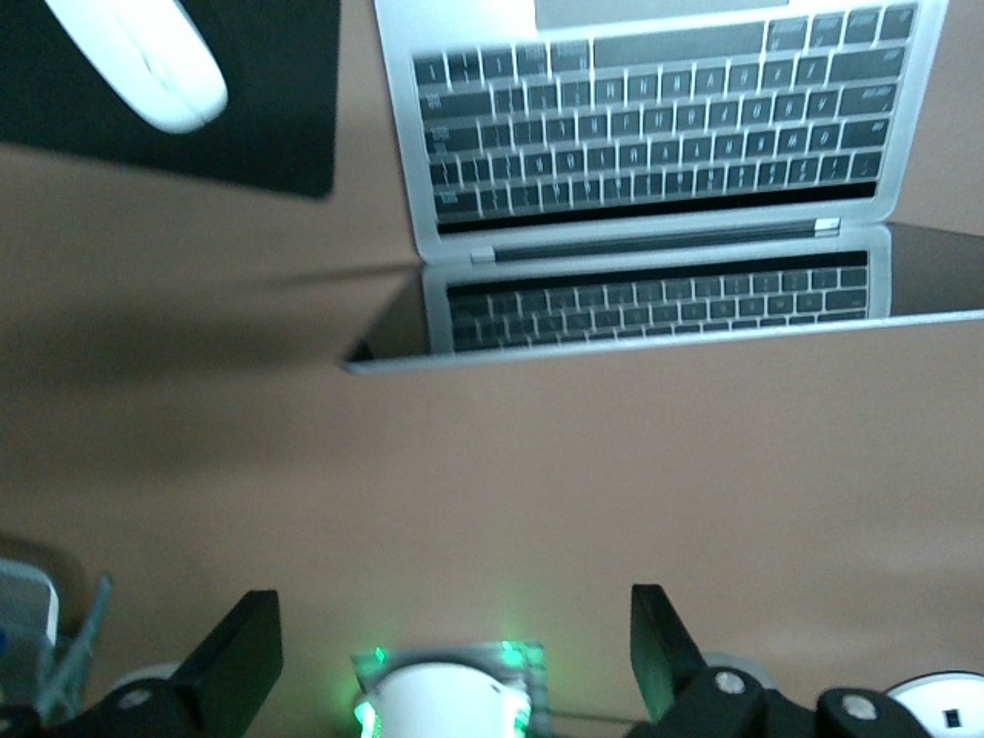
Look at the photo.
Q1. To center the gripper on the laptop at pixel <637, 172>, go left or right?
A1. Confirmed: right.

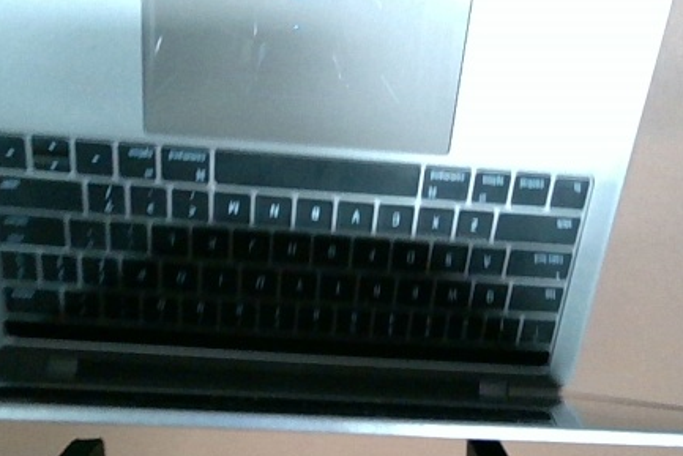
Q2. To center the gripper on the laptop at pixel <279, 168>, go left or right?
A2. Confirmed: left.

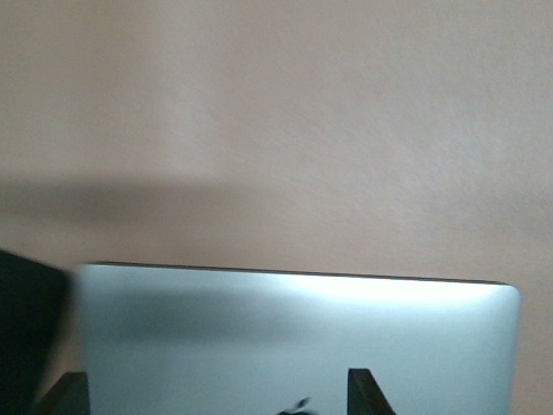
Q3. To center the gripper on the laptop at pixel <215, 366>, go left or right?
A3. Confirmed: left.

